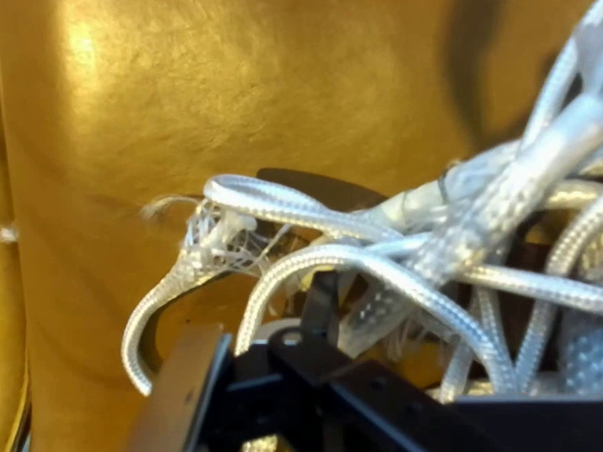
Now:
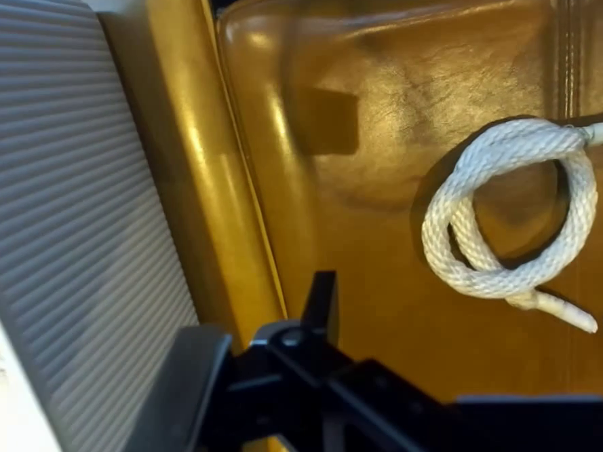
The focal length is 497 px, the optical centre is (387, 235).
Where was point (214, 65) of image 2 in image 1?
out of view
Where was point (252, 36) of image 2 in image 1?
out of view
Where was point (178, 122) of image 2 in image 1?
out of view
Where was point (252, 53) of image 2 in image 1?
out of view
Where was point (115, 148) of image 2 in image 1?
out of view
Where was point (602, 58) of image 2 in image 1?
out of view
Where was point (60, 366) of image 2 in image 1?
out of view
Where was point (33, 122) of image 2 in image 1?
out of view
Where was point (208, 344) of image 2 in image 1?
on the gripper
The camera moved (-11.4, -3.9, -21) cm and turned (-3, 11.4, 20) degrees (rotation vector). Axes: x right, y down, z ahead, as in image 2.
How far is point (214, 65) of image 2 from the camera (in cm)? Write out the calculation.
Match in image 1: out of view, so can't triangulate
Depth by eye ≈ 31.9 cm
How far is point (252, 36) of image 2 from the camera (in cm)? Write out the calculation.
Match in image 1: out of view, so can't triangulate
Depth by eye ≈ 31.5 cm
